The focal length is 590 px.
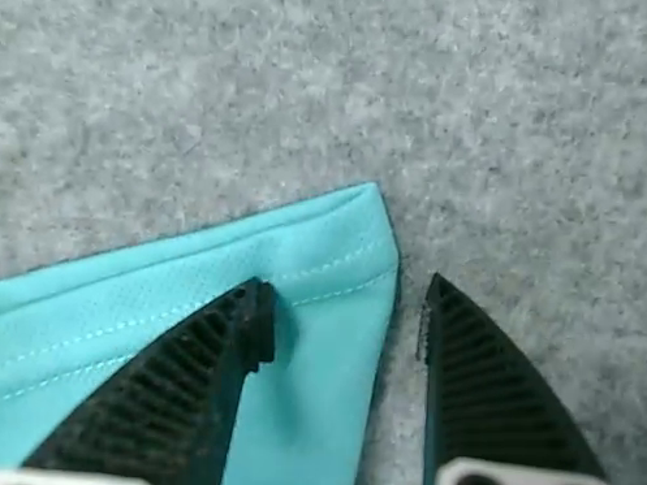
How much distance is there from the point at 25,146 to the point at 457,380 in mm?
96

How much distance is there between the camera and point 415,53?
0.119 meters

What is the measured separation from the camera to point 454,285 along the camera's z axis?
0.418 feet

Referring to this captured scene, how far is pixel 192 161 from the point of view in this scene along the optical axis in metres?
0.122

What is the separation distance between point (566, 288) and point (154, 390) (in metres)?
0.087

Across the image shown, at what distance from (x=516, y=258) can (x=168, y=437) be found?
0.259 feet

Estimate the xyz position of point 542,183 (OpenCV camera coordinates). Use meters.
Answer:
(0.045, -0.012, 0.124)

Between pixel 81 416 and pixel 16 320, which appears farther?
pixel 16 320

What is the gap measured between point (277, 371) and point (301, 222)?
3.2 cm

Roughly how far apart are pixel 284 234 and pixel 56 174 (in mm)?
49

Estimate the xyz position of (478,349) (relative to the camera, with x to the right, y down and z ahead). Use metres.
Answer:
(0.027, 0.019, 0.106)

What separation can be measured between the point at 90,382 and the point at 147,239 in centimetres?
3.2

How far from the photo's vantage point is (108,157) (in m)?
0.121

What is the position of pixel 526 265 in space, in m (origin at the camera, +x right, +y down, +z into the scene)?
(0.043, 0.005, 0.127)

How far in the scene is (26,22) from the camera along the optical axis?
116 mm

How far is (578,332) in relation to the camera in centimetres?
13.0

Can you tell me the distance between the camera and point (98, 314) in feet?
0.398

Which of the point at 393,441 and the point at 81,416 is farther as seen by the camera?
the point at 393,441

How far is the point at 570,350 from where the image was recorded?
131 mm

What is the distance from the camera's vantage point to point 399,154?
12.3cm
